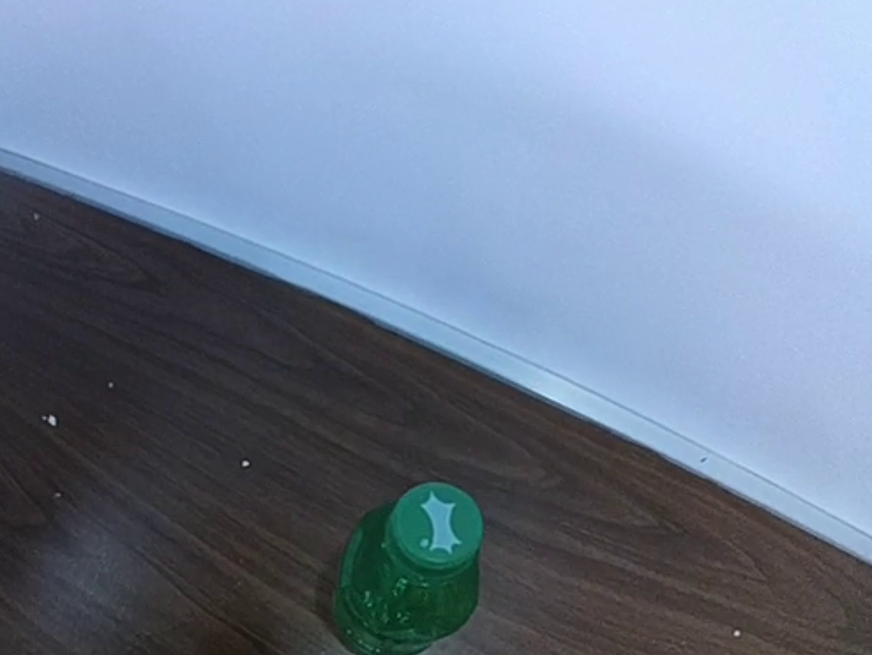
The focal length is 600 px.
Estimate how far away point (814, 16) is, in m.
0.164
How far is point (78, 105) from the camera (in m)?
0.424
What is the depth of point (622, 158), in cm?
26.9
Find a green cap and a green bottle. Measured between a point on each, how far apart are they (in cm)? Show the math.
Green cap: at (436, 518), depth: about 18.4 cm
Green bottle: at (408, 571), depth: about 18.6 cm
Gap across the image: about 2.0 cm
Depth gap = 18.6 - 18.4 = 0.2 cm
Distance = sqrt(gap across the image^2 + depth gap^2) = sqrt(2.0^2 + 0.2^2) = 2.0 cm
